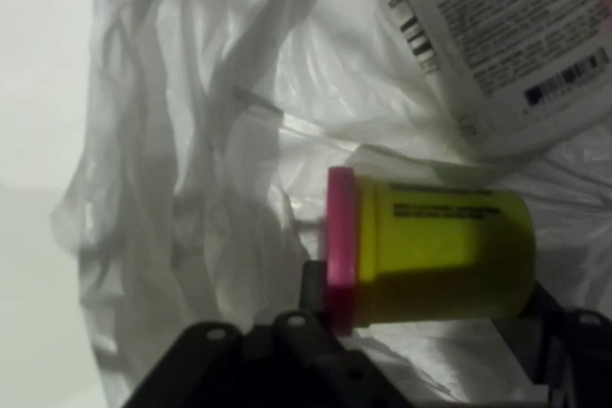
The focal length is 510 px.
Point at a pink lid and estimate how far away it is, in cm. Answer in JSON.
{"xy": [343, 211], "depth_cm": 13.6}
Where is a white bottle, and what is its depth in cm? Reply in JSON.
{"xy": [513, 30], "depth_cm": 10.5}
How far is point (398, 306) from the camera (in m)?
0.138
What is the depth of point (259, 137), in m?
0.172
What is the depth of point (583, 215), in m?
0.168
